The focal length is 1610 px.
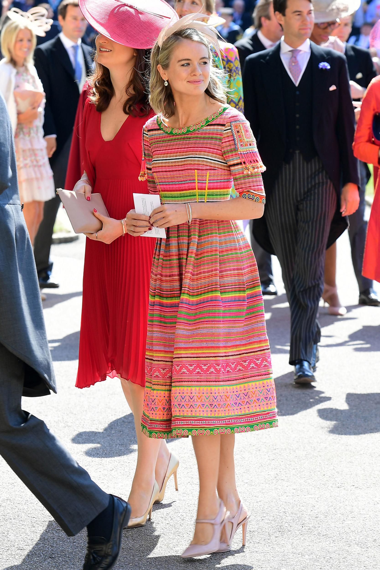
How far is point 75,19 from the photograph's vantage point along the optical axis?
16667 millimetres

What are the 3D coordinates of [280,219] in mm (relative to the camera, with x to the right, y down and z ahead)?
(608, -442, 10871)

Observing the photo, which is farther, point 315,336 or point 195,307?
point 315,336

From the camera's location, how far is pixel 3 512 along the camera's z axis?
710 centimetres

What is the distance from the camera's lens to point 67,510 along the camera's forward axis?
5.41 m

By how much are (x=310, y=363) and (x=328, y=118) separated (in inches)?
63.7

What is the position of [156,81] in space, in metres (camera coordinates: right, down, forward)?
(-0.14, -0.82, 6.49)

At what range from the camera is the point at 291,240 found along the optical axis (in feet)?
35.8

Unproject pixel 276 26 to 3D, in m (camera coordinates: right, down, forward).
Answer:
(0.79, -2.37, 14.78)

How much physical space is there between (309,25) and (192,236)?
14.7ft

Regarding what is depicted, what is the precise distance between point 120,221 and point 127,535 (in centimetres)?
132

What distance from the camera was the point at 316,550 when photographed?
20.7 feet

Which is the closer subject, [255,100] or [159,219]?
[159,219]

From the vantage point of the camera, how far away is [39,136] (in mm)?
15930

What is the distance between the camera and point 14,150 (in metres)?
5.59

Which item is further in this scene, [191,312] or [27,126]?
[27,126]

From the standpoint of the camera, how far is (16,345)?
5285 mm

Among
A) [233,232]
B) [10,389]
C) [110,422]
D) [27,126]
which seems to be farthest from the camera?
[27,126]

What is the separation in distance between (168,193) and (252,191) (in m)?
0.43

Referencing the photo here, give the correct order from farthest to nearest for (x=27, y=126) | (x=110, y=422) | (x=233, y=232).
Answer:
(x=27, y=126), (x=110, y=422), (x=233, y=232)

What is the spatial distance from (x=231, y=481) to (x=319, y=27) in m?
6.84

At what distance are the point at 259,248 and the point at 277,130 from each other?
5685 mm

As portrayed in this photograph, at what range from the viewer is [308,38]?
10.6 meters
